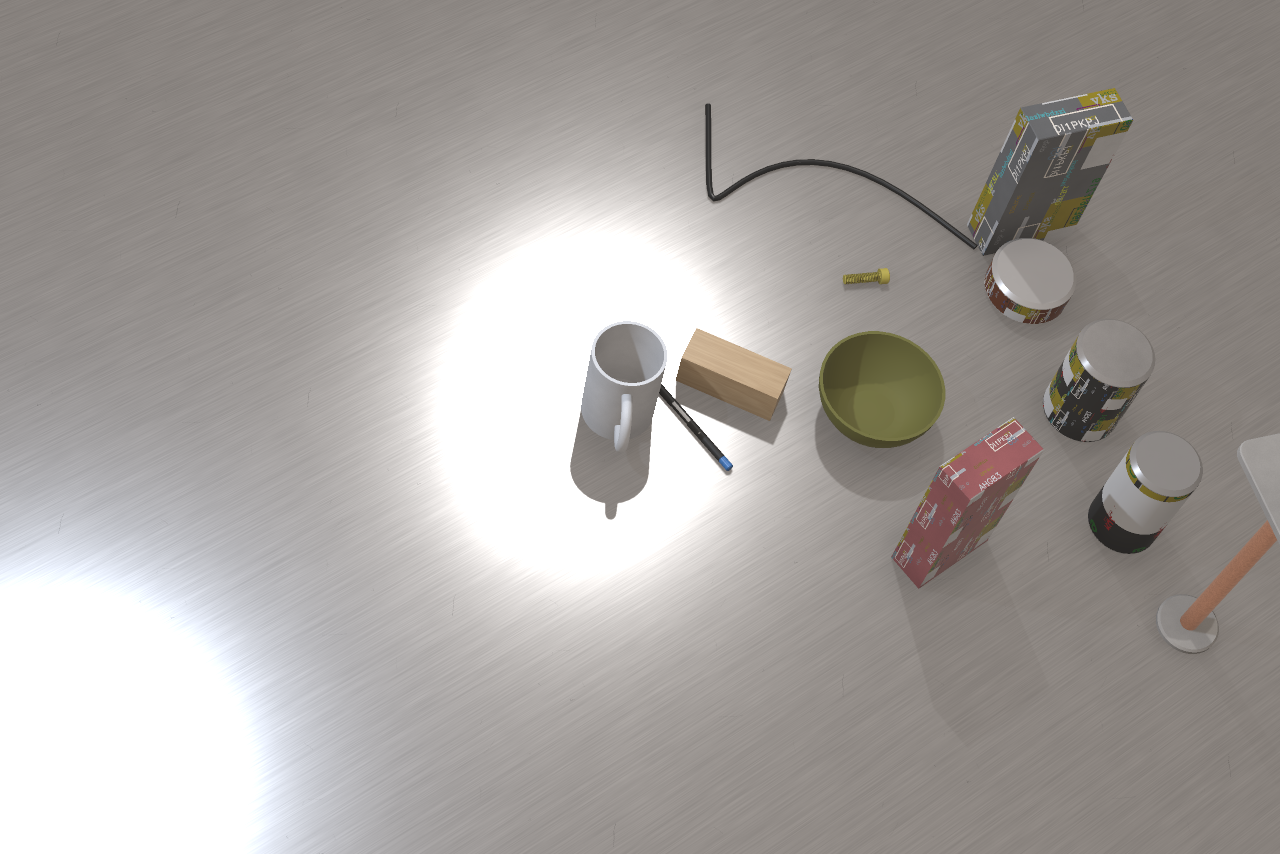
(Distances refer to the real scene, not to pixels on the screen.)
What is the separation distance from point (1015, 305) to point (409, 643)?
67.7cm

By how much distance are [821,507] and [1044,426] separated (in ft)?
0.800

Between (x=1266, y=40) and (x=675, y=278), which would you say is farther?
(x=1266, y=40)

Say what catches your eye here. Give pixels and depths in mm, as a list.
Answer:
- can [1145,492]: 1652 mm
- bowl [881,389]: 1800 mm

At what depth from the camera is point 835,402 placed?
5.845ft

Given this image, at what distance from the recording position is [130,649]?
1.584m

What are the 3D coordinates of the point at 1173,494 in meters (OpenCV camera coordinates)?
(0.464, 0.059, 1.644)

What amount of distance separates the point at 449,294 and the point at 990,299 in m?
0.531

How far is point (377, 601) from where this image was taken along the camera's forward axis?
1.633 m

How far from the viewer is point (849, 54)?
201.3 centimetres

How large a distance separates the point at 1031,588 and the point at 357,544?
23.92 inches

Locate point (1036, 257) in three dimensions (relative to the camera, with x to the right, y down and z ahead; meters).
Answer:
(0.390, -0.167, 1.863)

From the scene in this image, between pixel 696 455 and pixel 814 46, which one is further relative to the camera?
pixel 814 46

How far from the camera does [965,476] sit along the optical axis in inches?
61.60

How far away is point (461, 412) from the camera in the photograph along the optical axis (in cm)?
173.7

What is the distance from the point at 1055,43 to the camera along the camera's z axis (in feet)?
6.750

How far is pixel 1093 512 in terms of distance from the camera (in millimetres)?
1742

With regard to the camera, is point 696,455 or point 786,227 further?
point 786,227
